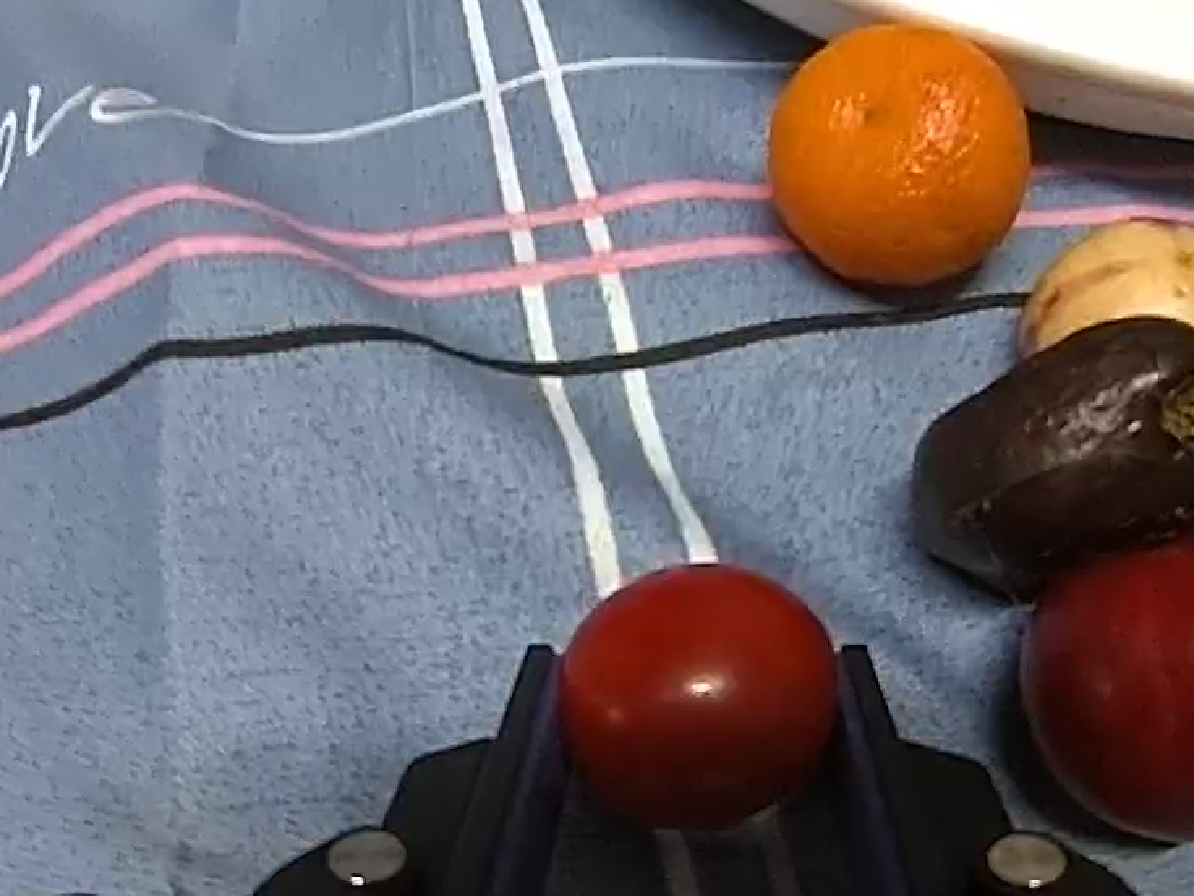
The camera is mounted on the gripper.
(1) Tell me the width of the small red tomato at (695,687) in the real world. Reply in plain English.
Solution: Around 1.2 inches across.
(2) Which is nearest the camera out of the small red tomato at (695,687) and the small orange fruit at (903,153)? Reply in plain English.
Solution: It looks like the small red tomato is nearer.
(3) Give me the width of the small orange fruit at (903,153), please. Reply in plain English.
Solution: Approximately 1.7 inches.
